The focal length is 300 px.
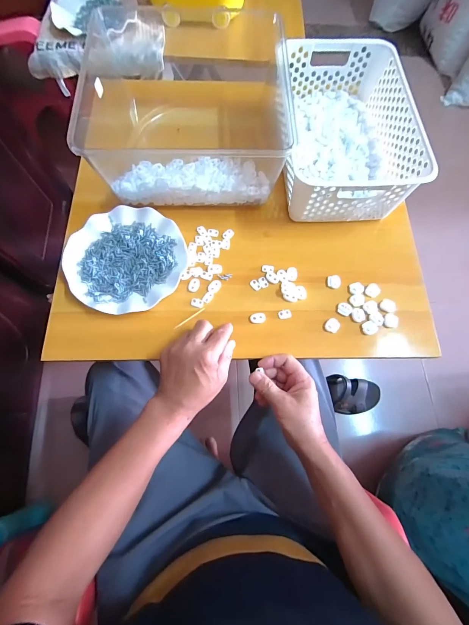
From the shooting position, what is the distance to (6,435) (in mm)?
700

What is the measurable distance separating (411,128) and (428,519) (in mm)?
653

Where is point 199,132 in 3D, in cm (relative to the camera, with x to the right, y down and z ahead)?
(-7.0, -35.9, 58.7)

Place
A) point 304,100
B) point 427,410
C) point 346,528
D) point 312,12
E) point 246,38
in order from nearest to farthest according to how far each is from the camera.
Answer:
point 346,528, point 304,100, point 246,38, point 427,410, point 312,12

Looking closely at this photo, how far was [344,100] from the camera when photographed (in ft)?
1.85

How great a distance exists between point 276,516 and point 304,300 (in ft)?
1.06

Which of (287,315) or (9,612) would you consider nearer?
(9,612)

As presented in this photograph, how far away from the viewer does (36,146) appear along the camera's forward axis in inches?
31.87

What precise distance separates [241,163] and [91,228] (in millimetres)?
290

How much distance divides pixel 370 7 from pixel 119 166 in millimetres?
1776

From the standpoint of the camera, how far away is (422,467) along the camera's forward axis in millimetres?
616

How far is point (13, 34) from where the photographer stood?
25.18 inches

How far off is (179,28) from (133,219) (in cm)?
52.1

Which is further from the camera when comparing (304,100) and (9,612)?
(304,100)

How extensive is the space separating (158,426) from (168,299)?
193 millimetres

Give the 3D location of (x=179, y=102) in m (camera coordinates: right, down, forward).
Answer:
(-0.109, -0.417, 0.587)

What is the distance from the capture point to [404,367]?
1.01 meters

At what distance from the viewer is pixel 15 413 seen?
2.434ft

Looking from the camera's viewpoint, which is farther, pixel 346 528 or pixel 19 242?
pixel 19 242

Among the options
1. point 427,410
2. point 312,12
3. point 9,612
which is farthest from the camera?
point 312,12

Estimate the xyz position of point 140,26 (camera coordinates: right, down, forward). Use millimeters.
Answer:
(-211, -641, 662)

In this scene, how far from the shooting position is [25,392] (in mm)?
781

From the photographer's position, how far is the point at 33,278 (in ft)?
2.69
